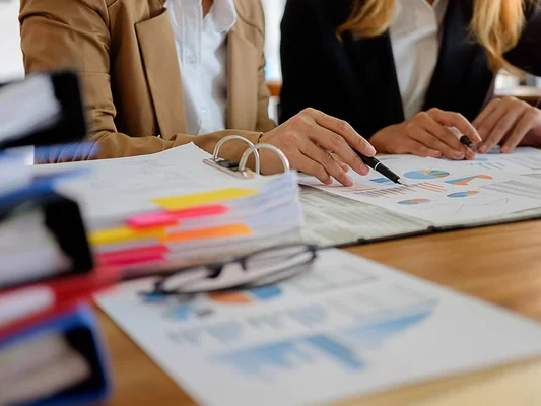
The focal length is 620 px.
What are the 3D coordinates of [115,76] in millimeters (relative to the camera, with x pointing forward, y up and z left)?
(1109, 227, 279)

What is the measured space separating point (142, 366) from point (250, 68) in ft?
3.59

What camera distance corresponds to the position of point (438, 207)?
636 mm

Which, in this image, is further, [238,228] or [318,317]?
[238,228]

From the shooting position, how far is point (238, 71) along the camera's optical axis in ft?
4.26

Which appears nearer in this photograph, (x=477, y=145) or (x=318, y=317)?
(x=318, y=317)

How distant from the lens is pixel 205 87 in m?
1.29

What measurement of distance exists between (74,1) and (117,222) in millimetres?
714

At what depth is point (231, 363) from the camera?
304 millimetres

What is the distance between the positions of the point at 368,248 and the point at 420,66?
100cm

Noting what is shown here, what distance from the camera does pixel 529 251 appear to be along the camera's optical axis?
1.67 feet

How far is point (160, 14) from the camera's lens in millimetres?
1121

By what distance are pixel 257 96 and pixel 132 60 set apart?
39 centimetres

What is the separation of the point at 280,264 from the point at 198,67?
0.89 meters

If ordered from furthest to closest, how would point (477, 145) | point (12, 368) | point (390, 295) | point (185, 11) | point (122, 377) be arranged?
1. point (185, 11)
2. point (477, 145)
3. point (390, 295)
4. point (122, 377)
5. point (12, 368)

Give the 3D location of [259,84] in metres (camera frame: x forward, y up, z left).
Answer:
(1.43, 0.27, 0.03)

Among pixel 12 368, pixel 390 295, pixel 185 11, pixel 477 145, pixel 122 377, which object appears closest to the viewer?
pixel 12 368

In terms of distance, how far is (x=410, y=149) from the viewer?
99cm

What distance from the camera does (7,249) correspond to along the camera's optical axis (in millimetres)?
273

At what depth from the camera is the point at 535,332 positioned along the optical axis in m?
0.34

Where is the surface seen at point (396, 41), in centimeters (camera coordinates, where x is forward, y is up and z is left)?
(140, 37, -28)

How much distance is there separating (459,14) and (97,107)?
2.72 ft

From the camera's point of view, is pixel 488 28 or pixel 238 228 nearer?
pixel 238 228
